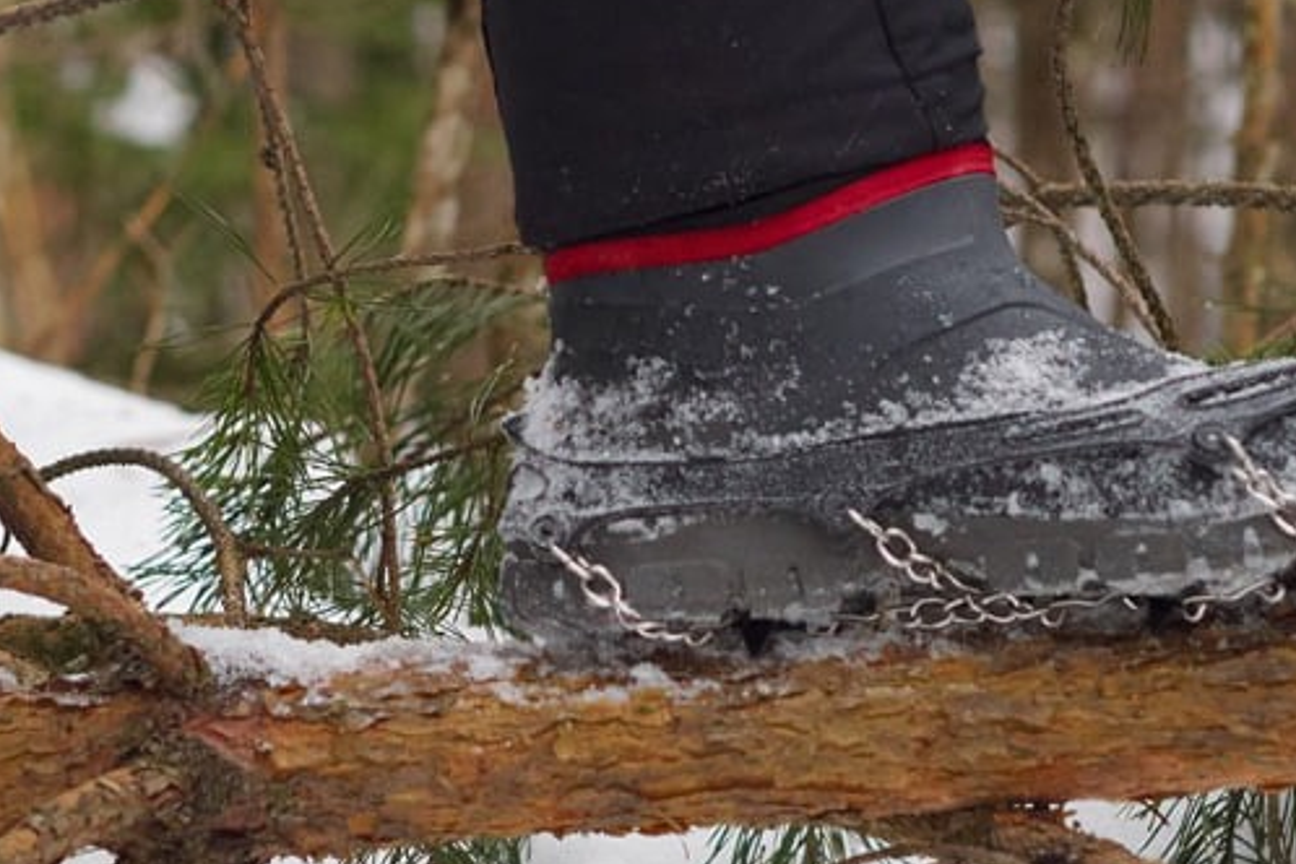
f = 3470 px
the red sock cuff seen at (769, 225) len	13 cm
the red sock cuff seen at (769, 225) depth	101 cm
